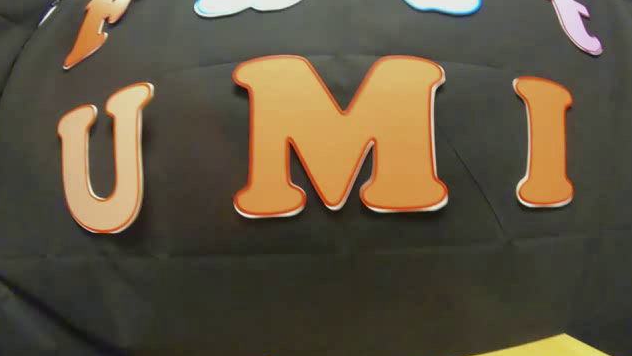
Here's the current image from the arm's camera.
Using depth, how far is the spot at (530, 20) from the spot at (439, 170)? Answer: around 52.1 cm
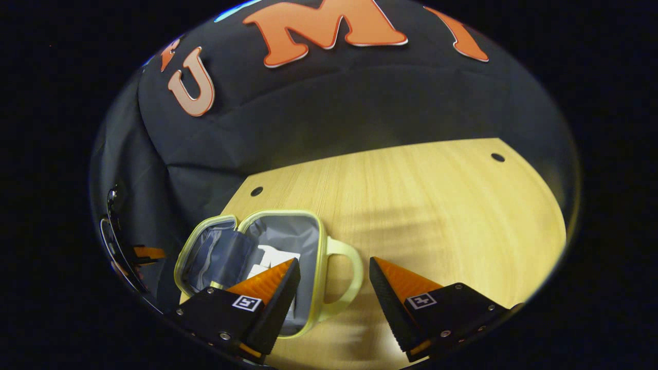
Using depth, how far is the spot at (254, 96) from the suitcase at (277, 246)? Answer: around 43.5 cm
